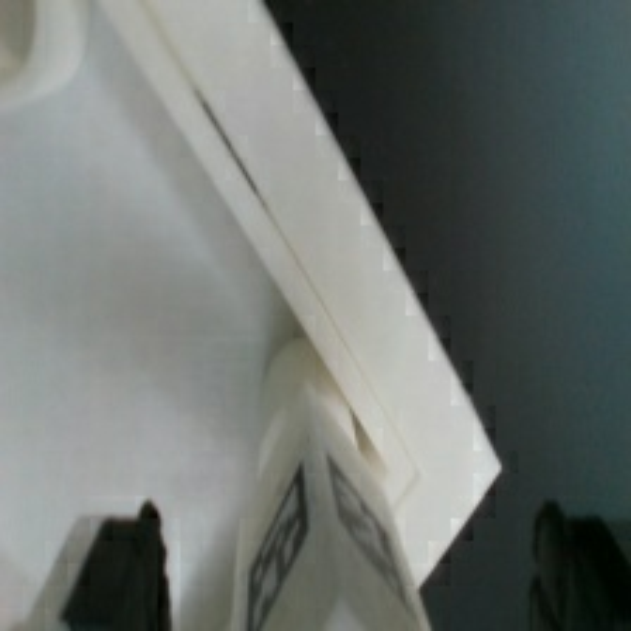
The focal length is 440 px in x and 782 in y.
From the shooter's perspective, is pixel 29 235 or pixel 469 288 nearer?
pixel 29 235

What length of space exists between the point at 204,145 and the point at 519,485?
0.491 ft

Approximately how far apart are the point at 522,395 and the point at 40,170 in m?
0.180

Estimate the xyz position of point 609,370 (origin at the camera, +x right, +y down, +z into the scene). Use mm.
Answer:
(118, 14, 181)

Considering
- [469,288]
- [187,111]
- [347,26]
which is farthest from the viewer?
[469,288]

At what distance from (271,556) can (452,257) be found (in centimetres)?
10.2

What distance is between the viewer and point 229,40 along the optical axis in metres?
0.116

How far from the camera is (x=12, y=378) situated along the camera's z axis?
6.19 inches

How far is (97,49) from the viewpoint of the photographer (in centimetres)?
13.7

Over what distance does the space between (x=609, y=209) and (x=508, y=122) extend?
0.047 metres

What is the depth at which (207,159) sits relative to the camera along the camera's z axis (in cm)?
12.2

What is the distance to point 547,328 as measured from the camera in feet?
0.572

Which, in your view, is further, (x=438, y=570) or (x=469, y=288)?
(x=438, y=570)

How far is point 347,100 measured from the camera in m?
0.149

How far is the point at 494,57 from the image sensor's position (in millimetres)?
151

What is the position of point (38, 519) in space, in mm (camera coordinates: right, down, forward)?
(-108, 45, 170)

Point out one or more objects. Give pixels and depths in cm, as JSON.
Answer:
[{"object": "leg", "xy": [316, 502], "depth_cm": 8.7}]

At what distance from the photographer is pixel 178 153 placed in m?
0.146
